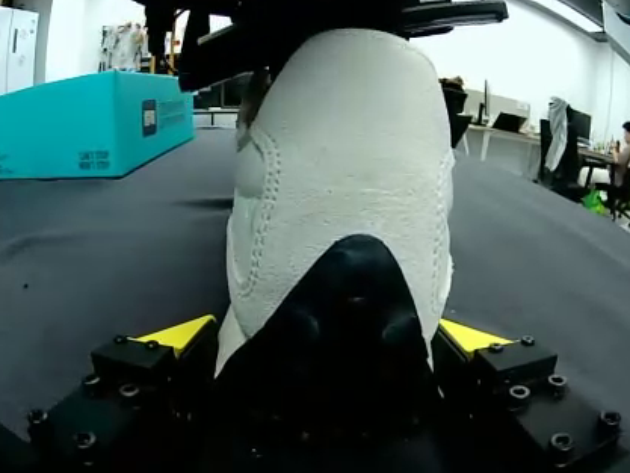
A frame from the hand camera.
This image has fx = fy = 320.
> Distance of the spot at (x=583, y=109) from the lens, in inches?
121.1 inches
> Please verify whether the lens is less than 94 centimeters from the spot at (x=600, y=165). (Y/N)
N
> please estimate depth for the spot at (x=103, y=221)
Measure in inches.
9.3 inches
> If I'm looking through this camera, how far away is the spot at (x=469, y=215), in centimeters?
30.1 centimeters
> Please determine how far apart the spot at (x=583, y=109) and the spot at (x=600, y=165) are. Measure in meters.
1.925 meters
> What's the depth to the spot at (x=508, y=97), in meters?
2.998 meters
